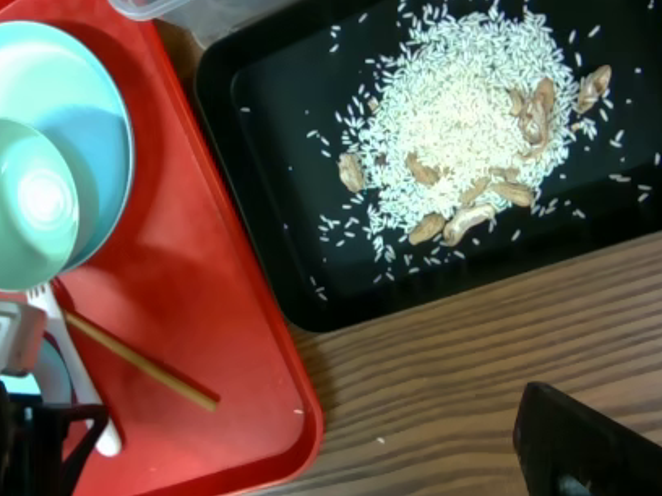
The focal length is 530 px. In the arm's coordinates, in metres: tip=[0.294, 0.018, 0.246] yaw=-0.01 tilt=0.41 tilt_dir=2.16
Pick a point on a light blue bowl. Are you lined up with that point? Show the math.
Light blue bowl: pixel (20, 75)
Going straight down, the gripper lands at: (360, 232)
Error right in the picture ≈ -0.250 m
Error up in the picture ≈ 0.110 m
Picture right, in the arm's axes = (cos(yaw), sin(yaw)) = (cos(-0.01), sin(-0.01)) = (1.000, -0.010)
Picture up, in the arm's axes = (-sin(yaw), cos(yaw)) = (0.010, 1.000)
Move = error right × picture right + error up × picture up = -0.250 × (1.000, -0.010) + 0.110 × (0.010, 1.000) = (-0.249, 0.113) m
Goal = tip + move = (0.294, 0.018) + (-0.249, 0.113) = (0.045, 0.131) m
Distance to move = √((-0.249)² + 0.113²) = 0.273 m
Lined up (within 0.02 m)? 0.273 ≥ 0.02, so no
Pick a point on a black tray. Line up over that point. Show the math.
Black tray: pixel (270, 73)
Going straight down, the gripper lands at: (360, 232)
Error right in the picture ≈ -0.060 m
Error up in the picture ≈ 0.103 m
Picture right, in the arm's axes = (cos(yaw), sin(yaw)) = (cos(-0.01), sin(-0.01)) = (1.000, -0.010)
Picture up, in the arm's axes = (-sin(yaw), cos(yaw)) = (0.010, 1.000)
Move = error right × picture right + error up × picture up = -0.060 × (1.000, -0.010) + 0.103 × (0.010, 1.000) = (-0.059, 0.104) m
Goal = tip + move = (0.294, 0.018) + (-0.059, 0.104) = (0.235, 0.122) m
Distance to move = √((-0.059)² + 0.104²) = 0.120 m
Lined up to begin with (within 0.02 m)? 0.120 ≥ 0.02, so no
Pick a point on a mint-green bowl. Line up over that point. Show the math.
Mint-green bowl: pixel (5, 211)
Going straight down, the gripper lands at: (360, 232)
Error right in the picture ≈ -0.268 m
Error up in the picture ≈ 0.007 m
Picture right, in the arm's axes = (cos(yaw), sin(yaw)) = (cos(-0.01), sin(-0.01)) = (1.000, -0.010)
Picture up, in the arm's axes = (-sin(yaw), cos(yaw)) = (0.010, 1.000)
Move = error right × picture right + error up × picture up = -0.268 × (1.000, -0.010) + 0.007 × (0.010, 1.000) = (-0.268, 0.010) m
Goal = tip + move = (0.294, 0.018) + (-0.268, 0.010) = (0.026, 0.028) m
Distance to move = √((-0.268)² + 0.010²) = 0.268 m
Lined up to begin with (within 0.02 m)? 0.268 ≥ 0.02, so no
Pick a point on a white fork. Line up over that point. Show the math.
White fork: pixel (70, 354)
Going straight down, the gripper lands at: (360, 232)
Error right in the picture ≈ -0.217 m
Error up in the picture ≈ -0.102 m
Picture right, in the arm's axes = (cos(yaw), sin(yaw)) = (cos(-0.01), sin(-0.01)) = (1.000, -0.010)
Picture up, in the arm's axes = (-sin(yaw), cos(yaw)) = (0.010, 1.000)
Move = error right × picture right + error up × picture up = -0.217 × (1.000, -0.010) + (-0.102) × (0.010, 1.000) = (-0.218, -0.100) m
Goal = tip + move = (0.294, 0.018) + (-0.218, -0.100) = (0.076, -0.082) m
Distance to move = √((-0.218)² + (-0.100)²) = 0.240 m
Lined up to begin with (within 0.02 m)? 0.240 ≥ 0.02, so no
